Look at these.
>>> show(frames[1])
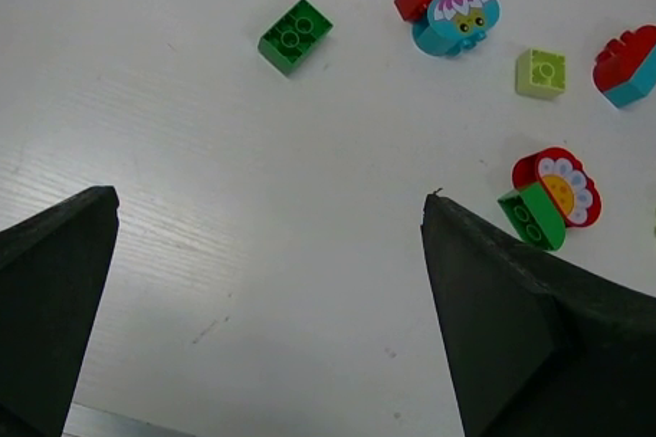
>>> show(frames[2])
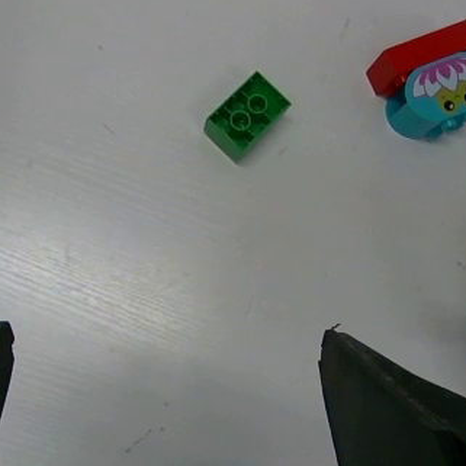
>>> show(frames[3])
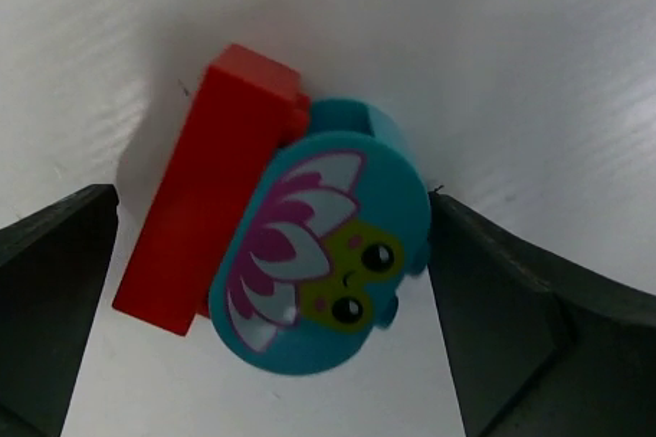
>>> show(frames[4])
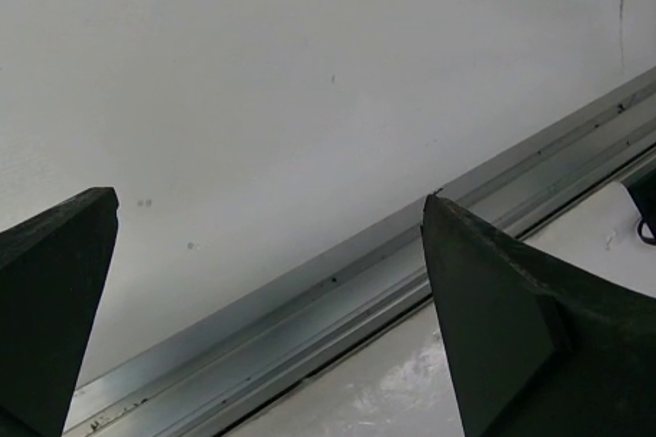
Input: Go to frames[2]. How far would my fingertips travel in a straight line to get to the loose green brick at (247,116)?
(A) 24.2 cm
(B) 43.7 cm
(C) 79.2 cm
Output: A
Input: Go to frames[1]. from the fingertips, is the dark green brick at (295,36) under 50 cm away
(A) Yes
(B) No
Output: A
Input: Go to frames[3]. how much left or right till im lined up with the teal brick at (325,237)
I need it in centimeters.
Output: 1.4 cm to the right.
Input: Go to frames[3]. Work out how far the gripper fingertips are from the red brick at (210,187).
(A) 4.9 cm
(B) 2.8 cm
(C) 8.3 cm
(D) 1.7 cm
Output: B
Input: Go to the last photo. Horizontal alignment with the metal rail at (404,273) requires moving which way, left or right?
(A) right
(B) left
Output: A
